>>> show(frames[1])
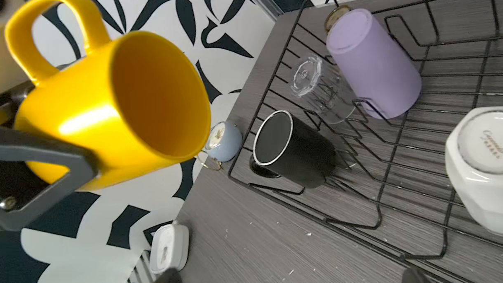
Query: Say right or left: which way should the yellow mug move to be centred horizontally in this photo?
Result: right
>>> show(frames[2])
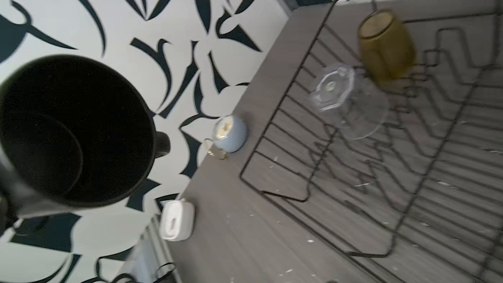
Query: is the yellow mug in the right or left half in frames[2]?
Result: right
